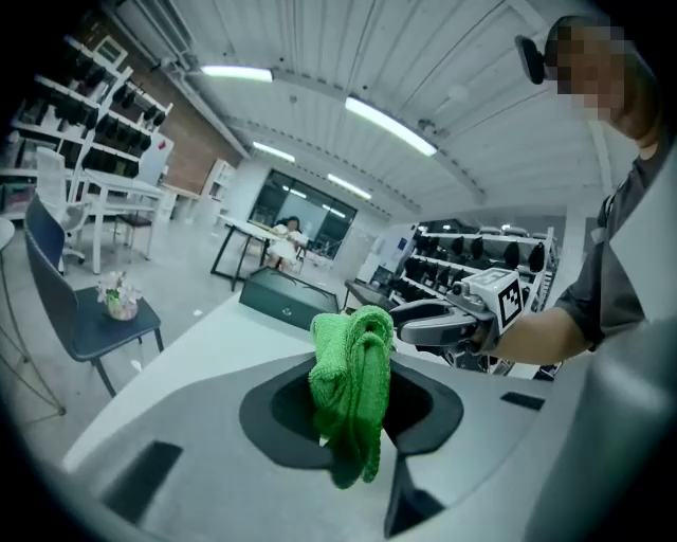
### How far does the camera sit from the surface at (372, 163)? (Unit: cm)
about 303.8 cm

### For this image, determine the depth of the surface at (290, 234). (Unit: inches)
about 107.4 in

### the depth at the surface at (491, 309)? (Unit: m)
about 0.159 m

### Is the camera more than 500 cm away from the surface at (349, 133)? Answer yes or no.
no

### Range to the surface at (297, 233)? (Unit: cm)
about 287.6 cm

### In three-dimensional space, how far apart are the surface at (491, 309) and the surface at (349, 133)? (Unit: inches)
about 131.6 in

